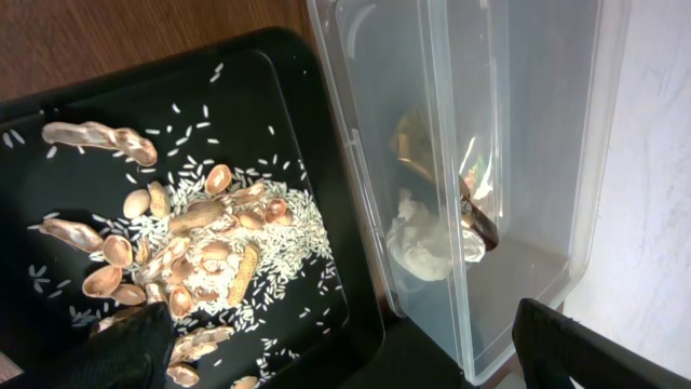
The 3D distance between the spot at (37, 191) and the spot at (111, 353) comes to 5.8 inches.
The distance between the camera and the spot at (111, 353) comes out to 2.8 inches.
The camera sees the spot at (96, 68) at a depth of 6.6 inches.
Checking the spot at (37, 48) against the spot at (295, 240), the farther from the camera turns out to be the spot at (295, 240).
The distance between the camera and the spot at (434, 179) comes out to 8.1 inches.
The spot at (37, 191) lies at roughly 6.7 inches from the camera.
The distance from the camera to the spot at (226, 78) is 8.0 inches.
